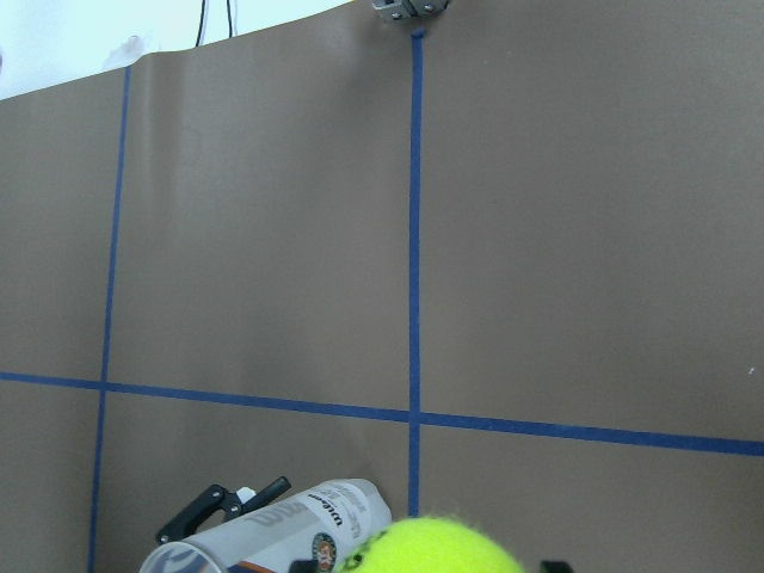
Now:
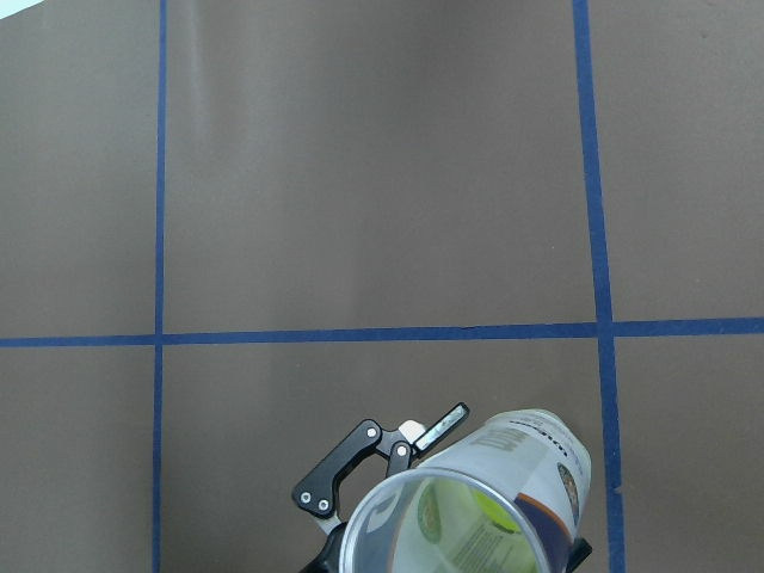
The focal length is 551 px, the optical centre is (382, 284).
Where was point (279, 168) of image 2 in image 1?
[200, 259]
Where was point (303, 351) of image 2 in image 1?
[207, 409]
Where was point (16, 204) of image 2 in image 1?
[1, 259]
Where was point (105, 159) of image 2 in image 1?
[72, 232]
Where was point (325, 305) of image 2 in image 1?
[225, 374]
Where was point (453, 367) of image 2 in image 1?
[310, 434]
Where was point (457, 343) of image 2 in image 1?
[315, 415]
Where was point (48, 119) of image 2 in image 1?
[31, 192]
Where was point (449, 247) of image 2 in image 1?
[315, 340]
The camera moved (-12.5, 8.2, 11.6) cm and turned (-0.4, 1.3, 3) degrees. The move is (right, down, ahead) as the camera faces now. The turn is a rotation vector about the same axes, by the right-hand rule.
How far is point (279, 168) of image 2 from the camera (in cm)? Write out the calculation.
Match in image 1: (200, 259)
Lens distortion: small
With the camera's turn undone = (200, 259) rotated by (0.4, -1.3, -3) degrees = (185, 265)
Disparity in y = 265 − 168 = 97 px
Pixels from centre = 265 − 284 = -19 px
Depth = (focal length × move down − pixels from centre × move ahead) ÷ disparity = (551 × 8.2 − (-19) × 11.6) ÷ 97 = (4518.2 − (-220.4)) ÷ 97 = 4738.6 ÷ 97 = 48.9 cm
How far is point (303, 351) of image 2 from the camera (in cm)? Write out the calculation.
Match in image 1: (207, 409)
Lens distortion: small
With the camera's turn undone = (207, 409) rotated by (0.4, -1.3, -3) degrees = (200, 415)
Disparity in x = 200 − 303 = -103 px
Pixels from centre = 200 − 382 = -182 px
Depth = (focal length × move right − pixels from centre × move ahead) ÷ disparity = (551 × (-12.5) − (-182) × 11.6) ÷ (-103) = (-6887.5 − (-2111.2)) ÷ (-103) = -4776.3 ÷ (-103) = 46.4 cm
